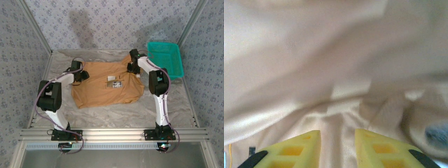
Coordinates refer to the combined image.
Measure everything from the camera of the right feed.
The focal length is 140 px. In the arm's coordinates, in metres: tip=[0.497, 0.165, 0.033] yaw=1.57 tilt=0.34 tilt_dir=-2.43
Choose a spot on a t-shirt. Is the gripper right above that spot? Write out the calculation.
T-shirt: at (311, 52)
Spot straight below the gripper: (342, 125)
Offset right in the image ~ -0.021 m
Offset up in the image ~ 0.057 m
Image right, in the arm's axes = (cos(yaw), sin(yaw)) = (cos(1.57), sin(1.57)) = (0.001, 1.000)
Image up, in the arm's axes = (-sin(yaw), cos(yaw)) = (-1.000, 0.001)
Move = offset right * image right + offset up * image up = -0.021 * (0.001, 1.000) + 0.057 * (-1.000, 0.001) = (-0.057, -0.021) m
New position = tip + move = (0.497, 0.165) + (-0.057, -0.021) = (0.440, 0.144) m
Distance to move = sqrt((-0.057)**2 + (-0.021)**2) = 0.061 m
Lined up (within 0.02 m)? 0.061 >= 0.02, so no
